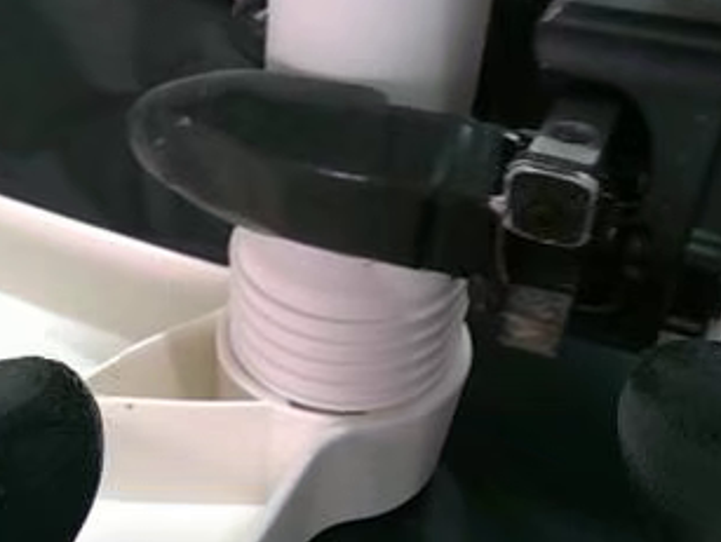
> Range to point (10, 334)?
The range from the camera to point (10, 334) is 22.4 cm.
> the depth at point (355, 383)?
Along the camera's viewing axis, point (355, 383) is 18.6 cm out.
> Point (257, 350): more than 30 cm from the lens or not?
No.
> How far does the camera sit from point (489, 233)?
In camera coordinates, point (489, 233) has a depth of 13.8 cm.
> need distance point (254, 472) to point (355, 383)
The direct distance between point (254, 472) and point (355, 383) works out to 2.8 cm.
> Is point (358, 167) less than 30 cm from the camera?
Yes.
